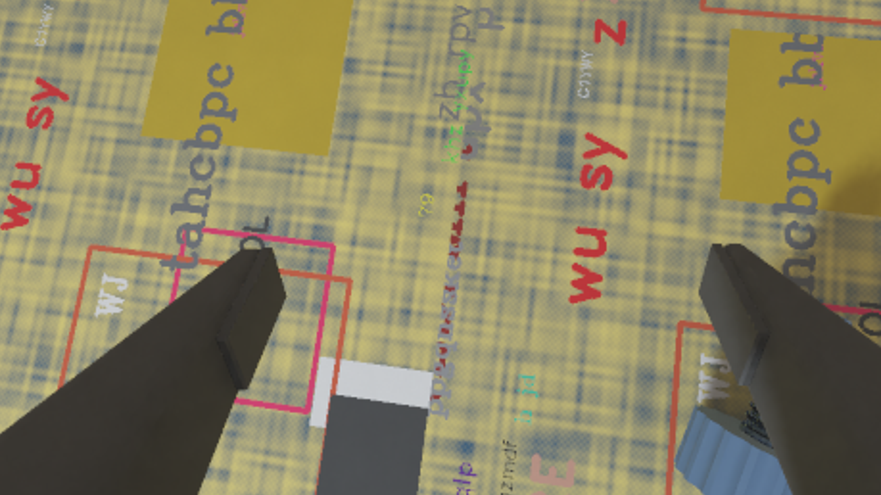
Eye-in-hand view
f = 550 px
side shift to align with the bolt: 71 millimetres right
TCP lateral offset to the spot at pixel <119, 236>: 153 millimetres left
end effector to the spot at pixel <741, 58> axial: 119 millimetres
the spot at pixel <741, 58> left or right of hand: right
